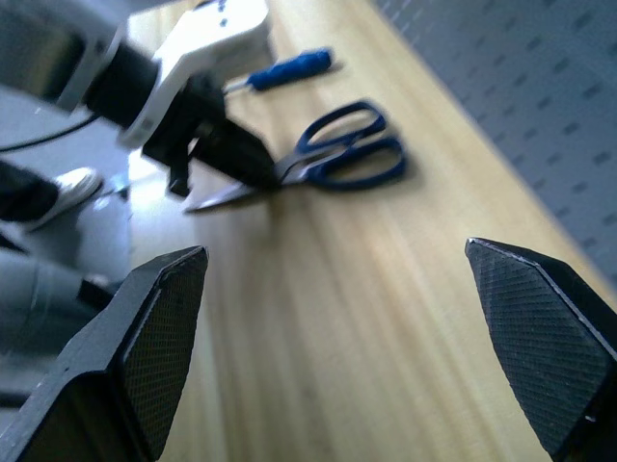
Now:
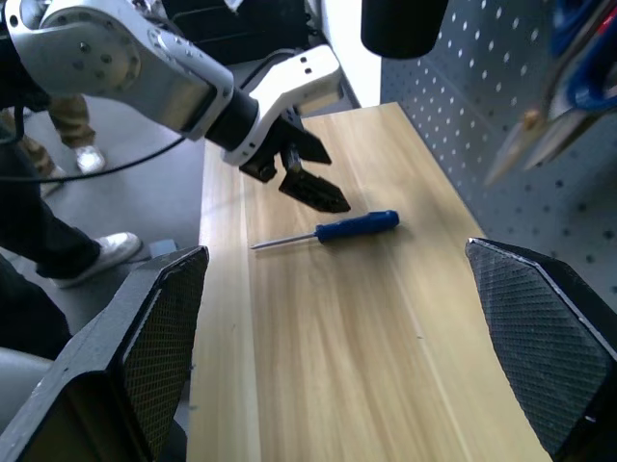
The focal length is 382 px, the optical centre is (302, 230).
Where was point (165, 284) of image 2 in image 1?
on the gripper
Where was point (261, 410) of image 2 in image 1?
[201, 242]
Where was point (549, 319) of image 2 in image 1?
on the gripper
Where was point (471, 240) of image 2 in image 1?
on the gripper
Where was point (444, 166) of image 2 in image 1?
[381, 7]
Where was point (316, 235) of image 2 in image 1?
[249, 86]
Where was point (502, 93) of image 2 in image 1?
out of view
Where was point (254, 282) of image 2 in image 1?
hidden
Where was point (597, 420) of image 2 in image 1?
on the gripper
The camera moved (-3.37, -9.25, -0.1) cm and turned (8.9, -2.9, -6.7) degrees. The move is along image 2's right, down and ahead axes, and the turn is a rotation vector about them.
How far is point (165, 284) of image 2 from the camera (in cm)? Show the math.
In image 1: it moves with the camera, so can't triangulate
Estimated depth ≈ 7.5 cm
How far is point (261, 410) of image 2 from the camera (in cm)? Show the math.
In image 1: (201, 242)
Lens distortion: small
Without the rotation = (201, 242) rotated by (-8.9, 2.9, 6.7) degrees = (216, 291)
Disparity in y = 291 - 410 = -119 px
Pixels from centre = 291 - 230 = 61 px
Depth = (focal length × move down - pixels from centre × move ahead) / disparity = (382 × (-9.25) - 61 × (-0.1)) / (-119) = (-3533.5 - (-6.1)) / (-119) = -3527.4 / (-119) = 29.6 cm
